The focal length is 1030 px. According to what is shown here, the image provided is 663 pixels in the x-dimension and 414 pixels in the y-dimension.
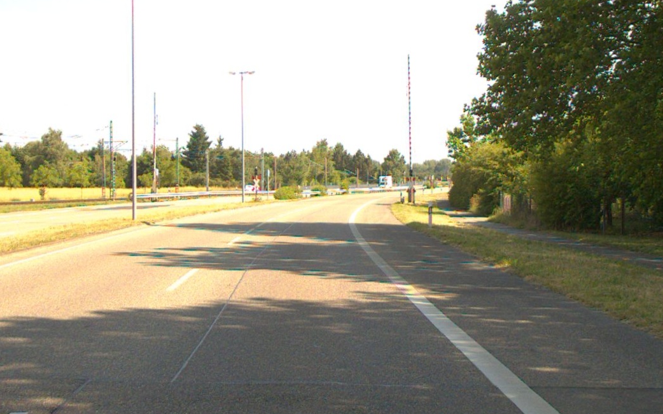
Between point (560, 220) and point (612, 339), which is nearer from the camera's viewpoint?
point (612, 339)

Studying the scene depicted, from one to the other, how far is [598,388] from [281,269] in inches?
456

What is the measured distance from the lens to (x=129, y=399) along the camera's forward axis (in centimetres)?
734

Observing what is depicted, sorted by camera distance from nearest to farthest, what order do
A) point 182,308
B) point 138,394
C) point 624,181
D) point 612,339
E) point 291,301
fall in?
point 138,394 → point 612,339 → point 182,308 → point 291,301 → point 624,181

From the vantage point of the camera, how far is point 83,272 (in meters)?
18.0

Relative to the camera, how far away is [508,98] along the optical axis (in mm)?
34652

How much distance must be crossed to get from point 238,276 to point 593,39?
16.8 metres

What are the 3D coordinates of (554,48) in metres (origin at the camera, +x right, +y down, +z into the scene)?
(6.85, -4.66, 31.61)

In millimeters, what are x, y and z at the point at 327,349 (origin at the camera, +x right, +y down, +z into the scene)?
(-41, 1279, 9707)

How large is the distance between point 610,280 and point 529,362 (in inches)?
345

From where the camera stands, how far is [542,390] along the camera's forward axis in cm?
795

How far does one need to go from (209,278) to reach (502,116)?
1929 cm

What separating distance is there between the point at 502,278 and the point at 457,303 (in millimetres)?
3935

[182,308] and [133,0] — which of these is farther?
[133,0]

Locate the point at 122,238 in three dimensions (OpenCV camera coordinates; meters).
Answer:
(-5.89, 0.85, 28.90)

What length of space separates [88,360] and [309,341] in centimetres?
225

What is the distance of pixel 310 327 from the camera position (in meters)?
11.2

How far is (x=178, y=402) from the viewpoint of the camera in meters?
7.32

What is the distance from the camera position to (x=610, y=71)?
31.8 meters

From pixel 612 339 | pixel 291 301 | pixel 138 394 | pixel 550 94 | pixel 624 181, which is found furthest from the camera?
pixel 624 181

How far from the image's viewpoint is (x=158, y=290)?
15.0m

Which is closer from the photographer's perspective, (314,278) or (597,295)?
(597,295)

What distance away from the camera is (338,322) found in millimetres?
11626
